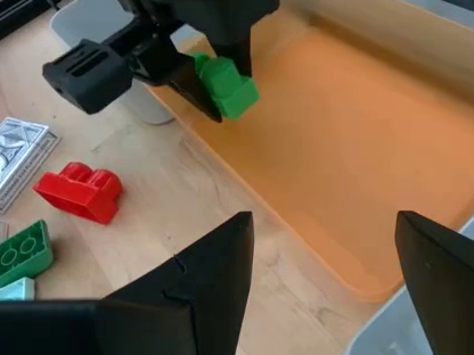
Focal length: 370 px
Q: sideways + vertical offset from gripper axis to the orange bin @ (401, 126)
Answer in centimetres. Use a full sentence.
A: The alignment correction needed for the orange bin @ (401, 126) in the tool frame is 7.9 cm to the right and 2.1 cm down.
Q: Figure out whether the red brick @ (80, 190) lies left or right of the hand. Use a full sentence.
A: To line up with the red brick @ (80, 190), the gripper must shift left.
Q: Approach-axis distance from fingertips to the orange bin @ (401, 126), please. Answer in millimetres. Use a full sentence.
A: Along the gripper's pointing direction, the orange bin @ (401, 126) lies ahead of the fingertips by 190 mm.
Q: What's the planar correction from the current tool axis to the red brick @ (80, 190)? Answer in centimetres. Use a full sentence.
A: The sideways and vertical offset from the gripper's axis to the red brick @ (80, 190) is 17.8 cm to the left and 6.8 cm down.
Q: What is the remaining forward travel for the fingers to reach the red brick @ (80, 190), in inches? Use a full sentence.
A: Measured along the approach axis, the fingertips are short of the red brick @ (80, 190) by 6.6 in.
